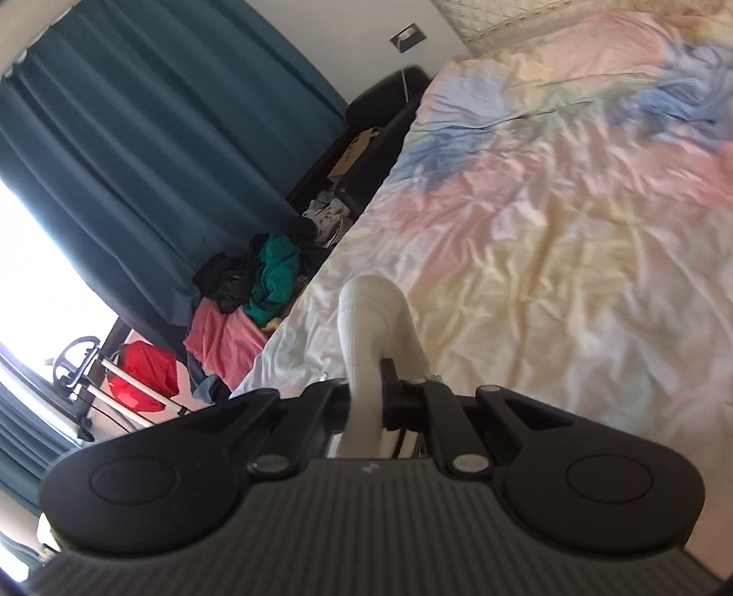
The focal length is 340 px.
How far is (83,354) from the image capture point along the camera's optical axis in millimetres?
909

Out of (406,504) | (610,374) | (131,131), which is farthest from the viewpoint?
(131,131)

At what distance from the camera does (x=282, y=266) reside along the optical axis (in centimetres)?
115.2

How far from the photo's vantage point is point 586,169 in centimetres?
39.3

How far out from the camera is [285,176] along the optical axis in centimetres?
163.3

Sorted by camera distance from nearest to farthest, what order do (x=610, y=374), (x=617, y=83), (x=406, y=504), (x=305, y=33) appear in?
1. (x=406, y=504)
2. (x=610, y=374)
3. (x=617, y=83)
4. (x=305, y=33)

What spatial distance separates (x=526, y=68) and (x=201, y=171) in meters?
1.39

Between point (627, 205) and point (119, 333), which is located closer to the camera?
point (627, 205)

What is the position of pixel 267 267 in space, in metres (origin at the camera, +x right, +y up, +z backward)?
(-0.378, 0.059, -1.181)

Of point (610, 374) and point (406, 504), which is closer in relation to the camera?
point (406, 504)

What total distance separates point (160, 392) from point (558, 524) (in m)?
1.46

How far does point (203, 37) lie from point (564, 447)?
1.98 metres

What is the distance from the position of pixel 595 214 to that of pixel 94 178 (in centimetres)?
176.4

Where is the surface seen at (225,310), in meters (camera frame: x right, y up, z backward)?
(-0.599, -0.108, -1.291)

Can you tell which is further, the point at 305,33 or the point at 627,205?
the point at 305,33

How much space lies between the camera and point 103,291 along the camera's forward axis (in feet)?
3.82

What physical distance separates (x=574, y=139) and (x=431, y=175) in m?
0.31

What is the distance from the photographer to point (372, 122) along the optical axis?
5.155 feet

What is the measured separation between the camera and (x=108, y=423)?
4.156 ft

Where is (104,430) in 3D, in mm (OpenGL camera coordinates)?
(-1409, -772, -1246)

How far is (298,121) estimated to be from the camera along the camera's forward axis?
1.62 m

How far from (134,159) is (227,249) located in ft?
2.13

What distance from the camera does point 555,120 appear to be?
51.0 cm
